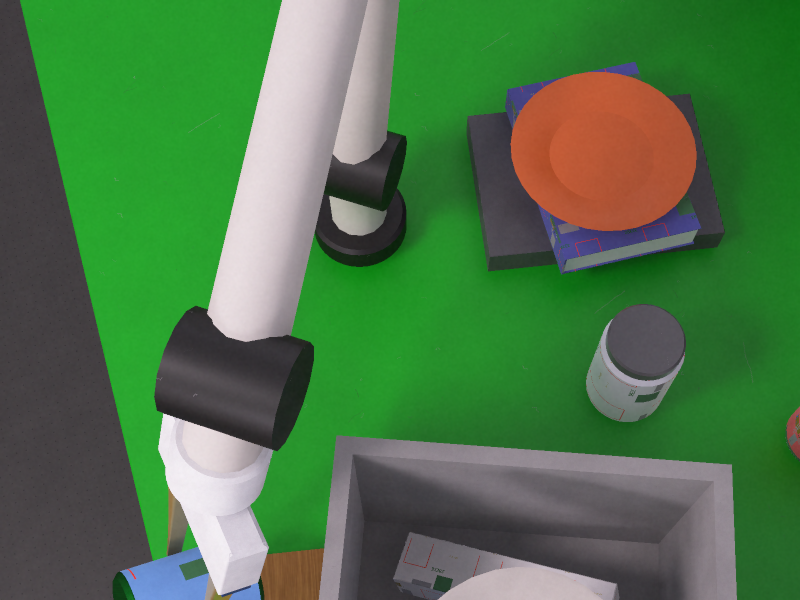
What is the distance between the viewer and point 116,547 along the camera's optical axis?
2.024 metres

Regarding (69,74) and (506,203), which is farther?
(69,74)

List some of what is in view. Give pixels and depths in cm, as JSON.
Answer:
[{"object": "plate", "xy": [603, 151], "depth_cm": 115.9}]

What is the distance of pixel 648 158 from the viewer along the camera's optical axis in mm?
1155

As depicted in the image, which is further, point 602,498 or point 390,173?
point 390,173

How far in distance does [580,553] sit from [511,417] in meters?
0.145

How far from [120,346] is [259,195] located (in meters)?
0.476

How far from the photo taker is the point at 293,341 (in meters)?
0.734

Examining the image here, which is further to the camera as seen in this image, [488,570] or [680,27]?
[680,27]

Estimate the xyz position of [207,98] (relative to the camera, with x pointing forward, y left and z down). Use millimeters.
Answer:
(1277, 212, -222)

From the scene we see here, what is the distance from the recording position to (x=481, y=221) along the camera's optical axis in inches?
47.08

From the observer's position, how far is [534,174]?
1140mm

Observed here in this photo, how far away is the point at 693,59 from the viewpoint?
1.290m

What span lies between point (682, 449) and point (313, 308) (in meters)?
0.387

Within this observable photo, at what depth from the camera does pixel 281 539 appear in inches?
42.37

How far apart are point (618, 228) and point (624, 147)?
0.327 feet

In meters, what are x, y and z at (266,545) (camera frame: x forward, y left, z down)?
(0.811, 0.093, 0.172)

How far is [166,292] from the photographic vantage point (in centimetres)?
118.1
